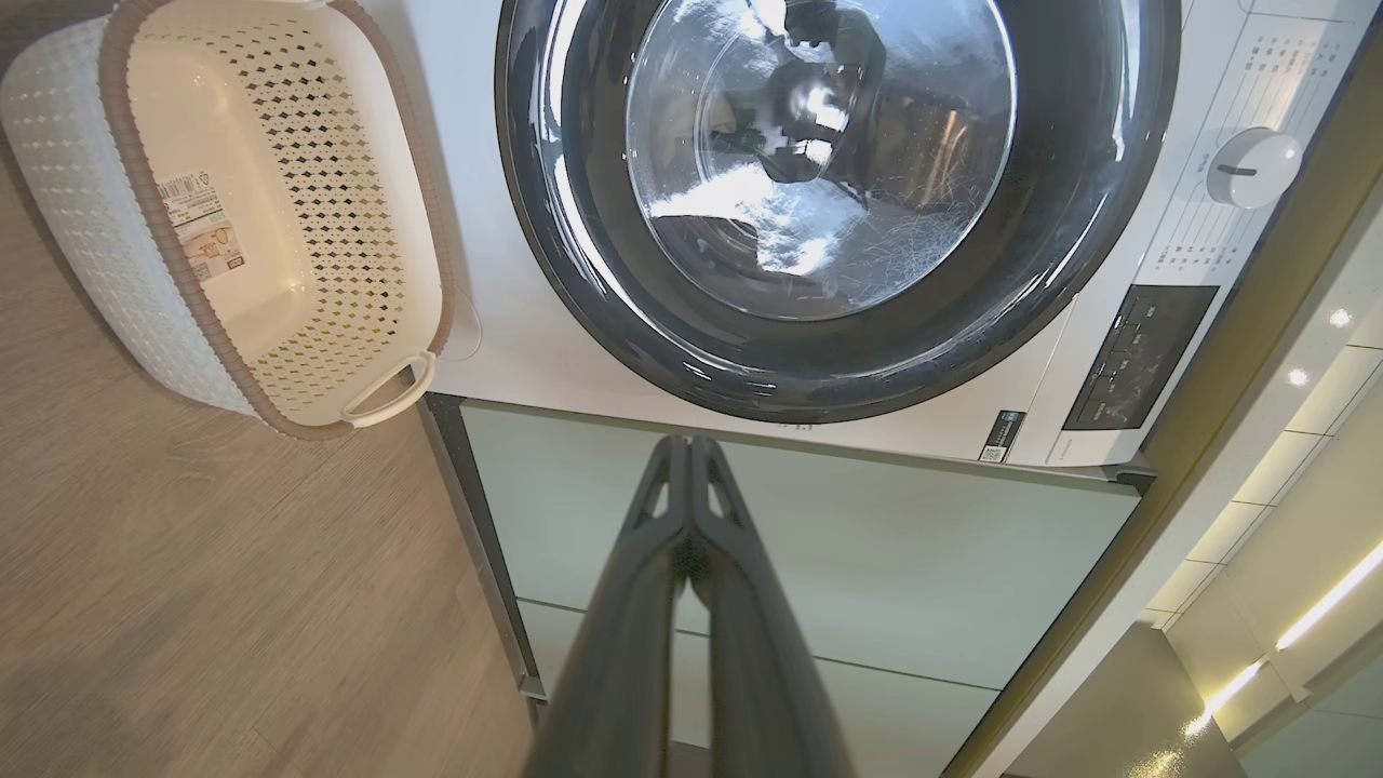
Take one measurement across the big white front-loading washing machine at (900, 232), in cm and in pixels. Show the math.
Real size ≈ 69.4 cm
Opposite edges: (460, 232), (1261, 232)
Size in the image = 1261 - 460 = 801 px
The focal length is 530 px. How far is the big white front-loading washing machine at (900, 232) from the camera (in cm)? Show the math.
Depth = focal length * real size / size in the image = 530 * 69.4 / 801 = 45.9 cm
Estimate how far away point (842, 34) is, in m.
0.393
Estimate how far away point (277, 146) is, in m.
0.442
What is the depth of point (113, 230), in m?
0.281
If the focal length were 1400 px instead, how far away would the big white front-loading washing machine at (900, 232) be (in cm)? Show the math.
Depth = focal length * real size / size in the image = 1400 * 69.4 / 801 = 121.3 cm
